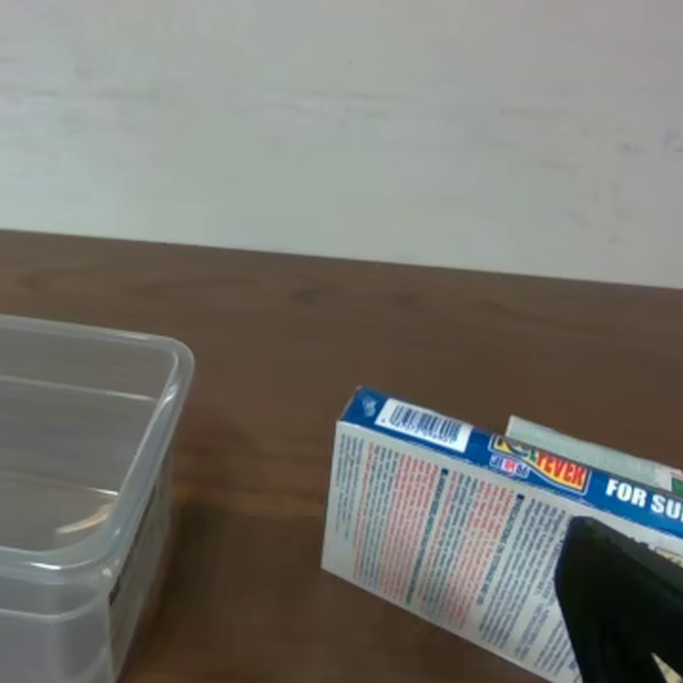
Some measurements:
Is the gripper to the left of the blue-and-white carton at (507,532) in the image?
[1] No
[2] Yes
2
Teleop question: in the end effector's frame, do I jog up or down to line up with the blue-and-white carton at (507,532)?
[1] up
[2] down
2
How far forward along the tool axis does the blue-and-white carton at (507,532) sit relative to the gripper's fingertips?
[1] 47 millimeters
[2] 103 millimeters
2
